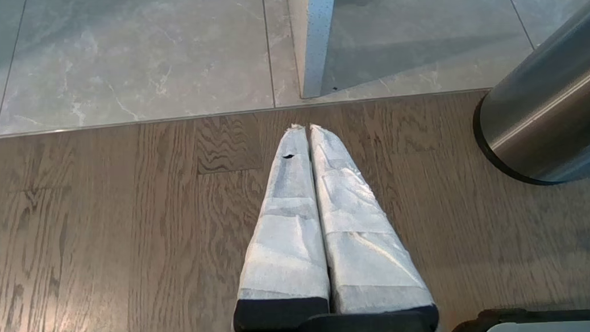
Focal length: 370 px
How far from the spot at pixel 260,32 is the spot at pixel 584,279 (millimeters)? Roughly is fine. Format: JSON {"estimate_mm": 826}
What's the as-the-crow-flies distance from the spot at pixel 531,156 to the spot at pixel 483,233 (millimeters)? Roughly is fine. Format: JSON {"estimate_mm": 165}
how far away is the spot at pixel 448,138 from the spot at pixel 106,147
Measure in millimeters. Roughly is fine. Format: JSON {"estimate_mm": 720}
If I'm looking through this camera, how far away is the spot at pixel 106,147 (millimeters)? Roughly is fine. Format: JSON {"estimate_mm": 759}
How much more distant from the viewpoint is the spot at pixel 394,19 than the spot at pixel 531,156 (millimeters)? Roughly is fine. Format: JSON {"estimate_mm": 213}
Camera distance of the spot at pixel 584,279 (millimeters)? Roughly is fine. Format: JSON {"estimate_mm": 695}
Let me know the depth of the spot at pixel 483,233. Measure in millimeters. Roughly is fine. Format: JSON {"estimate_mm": 719}
